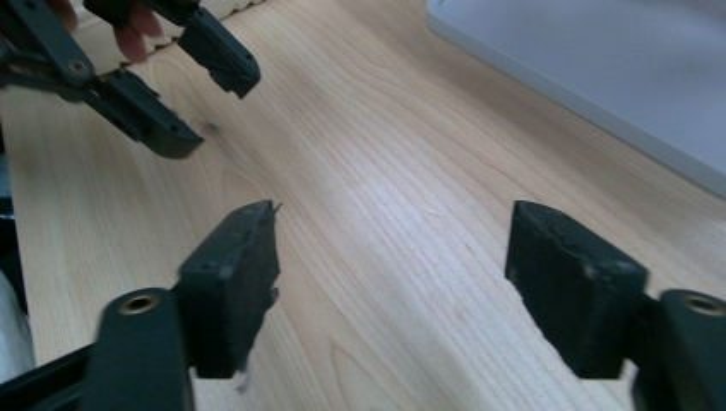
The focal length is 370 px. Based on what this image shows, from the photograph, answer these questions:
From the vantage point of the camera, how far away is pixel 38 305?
20.1 centimetres

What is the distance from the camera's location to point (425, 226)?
0.194 metres

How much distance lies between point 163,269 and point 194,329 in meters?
0.154

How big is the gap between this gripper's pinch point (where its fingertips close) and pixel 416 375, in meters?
0.082

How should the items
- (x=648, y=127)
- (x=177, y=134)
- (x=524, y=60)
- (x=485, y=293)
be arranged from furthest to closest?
(x=524, y=60) → (x=648, y=127) → (x=485, y=293) → (x=177, y=134)

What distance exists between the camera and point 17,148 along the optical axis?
270 mm

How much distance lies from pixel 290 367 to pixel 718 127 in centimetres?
24.5

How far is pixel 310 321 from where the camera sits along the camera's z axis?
177 mm

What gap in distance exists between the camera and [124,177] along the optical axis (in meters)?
0.241

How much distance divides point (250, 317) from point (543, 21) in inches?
10.59

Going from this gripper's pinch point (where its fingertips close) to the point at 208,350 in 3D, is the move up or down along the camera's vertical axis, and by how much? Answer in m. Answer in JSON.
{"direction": "down", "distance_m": 0.021}

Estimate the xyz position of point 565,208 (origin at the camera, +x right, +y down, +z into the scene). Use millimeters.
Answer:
(104, 2, 190)

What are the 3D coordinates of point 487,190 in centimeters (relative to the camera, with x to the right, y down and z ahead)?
(6.7, -0.8, 20.1)

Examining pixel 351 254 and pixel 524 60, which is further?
pixel 524 60

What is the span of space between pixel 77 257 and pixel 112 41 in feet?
0.710

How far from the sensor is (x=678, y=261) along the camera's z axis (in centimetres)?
16.9

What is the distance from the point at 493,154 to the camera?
212mm

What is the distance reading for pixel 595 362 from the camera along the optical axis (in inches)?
2.80

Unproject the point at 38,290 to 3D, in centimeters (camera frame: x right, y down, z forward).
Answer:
(-18.0, 4.7, 20.6)

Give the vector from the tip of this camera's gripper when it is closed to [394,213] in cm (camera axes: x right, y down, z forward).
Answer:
(0.9, -0.2, 8.8)

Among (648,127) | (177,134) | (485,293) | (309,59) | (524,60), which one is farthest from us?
(309,59)

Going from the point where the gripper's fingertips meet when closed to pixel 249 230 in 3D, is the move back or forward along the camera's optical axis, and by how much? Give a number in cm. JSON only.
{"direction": "back", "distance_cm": 3.0}

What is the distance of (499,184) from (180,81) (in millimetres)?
244

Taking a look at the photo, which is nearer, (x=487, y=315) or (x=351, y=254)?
(x=487, y=315)

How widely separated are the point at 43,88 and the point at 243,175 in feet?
0.347

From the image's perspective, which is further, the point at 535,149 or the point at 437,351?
the point at 535,149

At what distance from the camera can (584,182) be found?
19.6 cm
